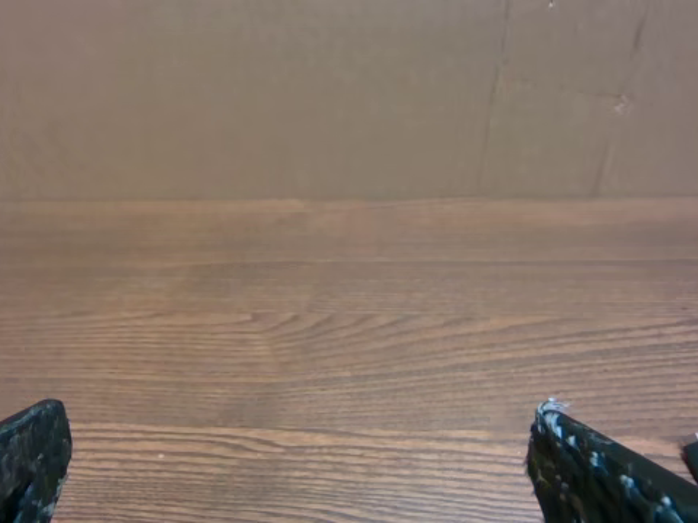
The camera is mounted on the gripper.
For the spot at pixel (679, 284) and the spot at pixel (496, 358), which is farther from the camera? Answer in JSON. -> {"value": "spot at pixel (679, 284)"}
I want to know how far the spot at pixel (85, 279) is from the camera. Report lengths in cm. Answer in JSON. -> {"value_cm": 44.2}
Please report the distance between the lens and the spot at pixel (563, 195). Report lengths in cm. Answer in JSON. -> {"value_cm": 62.6}
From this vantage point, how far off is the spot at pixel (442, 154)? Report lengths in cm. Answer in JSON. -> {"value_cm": 59.7}
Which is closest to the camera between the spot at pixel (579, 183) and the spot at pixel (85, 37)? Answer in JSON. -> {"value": "spot at pixel (85, 37)"}
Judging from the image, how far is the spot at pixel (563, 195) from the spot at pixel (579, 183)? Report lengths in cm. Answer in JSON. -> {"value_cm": 2.2}
